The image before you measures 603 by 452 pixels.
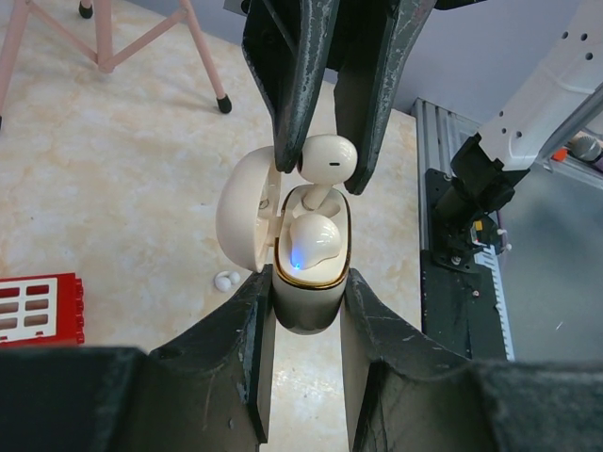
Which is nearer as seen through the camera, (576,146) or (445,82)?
(445,82)

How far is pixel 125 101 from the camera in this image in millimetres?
570

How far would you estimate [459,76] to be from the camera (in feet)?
2.578

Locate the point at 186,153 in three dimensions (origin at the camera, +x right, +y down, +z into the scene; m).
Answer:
(-0.155, -0.097, 0.548)

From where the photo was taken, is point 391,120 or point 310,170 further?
point 391,120

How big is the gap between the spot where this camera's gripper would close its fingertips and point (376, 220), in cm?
45.3

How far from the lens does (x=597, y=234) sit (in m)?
0.755

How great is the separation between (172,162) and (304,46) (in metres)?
0.447

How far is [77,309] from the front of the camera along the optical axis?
0.367 m

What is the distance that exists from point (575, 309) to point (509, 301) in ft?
0.419

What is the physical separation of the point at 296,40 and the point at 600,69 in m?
0.410

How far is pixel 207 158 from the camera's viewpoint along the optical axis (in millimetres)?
557

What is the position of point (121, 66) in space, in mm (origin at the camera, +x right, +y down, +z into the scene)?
(-270, -239, 608)

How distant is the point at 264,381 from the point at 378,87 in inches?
3.66

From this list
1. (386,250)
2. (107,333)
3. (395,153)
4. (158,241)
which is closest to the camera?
(107,333)

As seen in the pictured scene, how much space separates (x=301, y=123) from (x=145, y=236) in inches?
15.03

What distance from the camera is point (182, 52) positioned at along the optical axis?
2.223 ft

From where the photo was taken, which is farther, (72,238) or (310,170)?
(72,238)

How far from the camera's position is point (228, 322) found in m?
0.096

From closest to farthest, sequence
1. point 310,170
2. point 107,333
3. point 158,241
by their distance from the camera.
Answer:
point 310,170 → point 107,333 → point 158,241

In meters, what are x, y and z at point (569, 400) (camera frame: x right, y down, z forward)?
(0.022, 0.014, 0.032)

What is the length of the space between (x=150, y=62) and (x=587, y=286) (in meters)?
0.788

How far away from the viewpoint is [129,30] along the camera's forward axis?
667mm

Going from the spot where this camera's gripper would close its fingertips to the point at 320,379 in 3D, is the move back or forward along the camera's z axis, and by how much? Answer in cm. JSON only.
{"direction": "forward", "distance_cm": 27.6}

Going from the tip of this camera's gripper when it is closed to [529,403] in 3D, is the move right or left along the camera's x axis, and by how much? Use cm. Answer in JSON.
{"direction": "right", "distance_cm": 1.6}

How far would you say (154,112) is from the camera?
0.575 meters

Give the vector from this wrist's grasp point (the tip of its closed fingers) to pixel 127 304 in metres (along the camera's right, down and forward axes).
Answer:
(-0.176, 0.059, 0.258)
